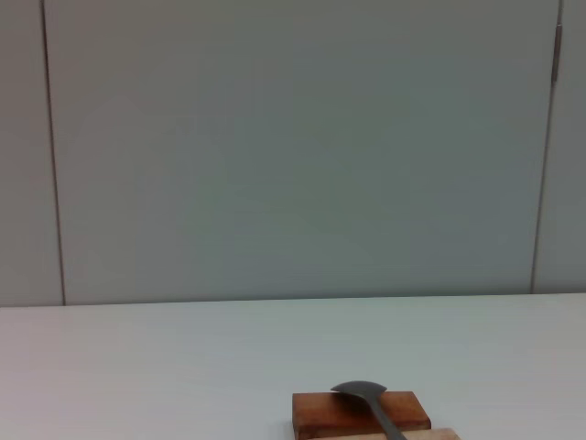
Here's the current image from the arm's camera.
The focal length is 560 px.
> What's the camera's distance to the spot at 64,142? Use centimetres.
42.3cm
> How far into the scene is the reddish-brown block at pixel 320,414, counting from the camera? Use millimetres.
254mm
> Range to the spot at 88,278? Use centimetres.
45.0cm
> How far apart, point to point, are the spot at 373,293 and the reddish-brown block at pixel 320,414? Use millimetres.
236mm
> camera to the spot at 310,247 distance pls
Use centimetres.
46.6cm
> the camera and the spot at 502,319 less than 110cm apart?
yes
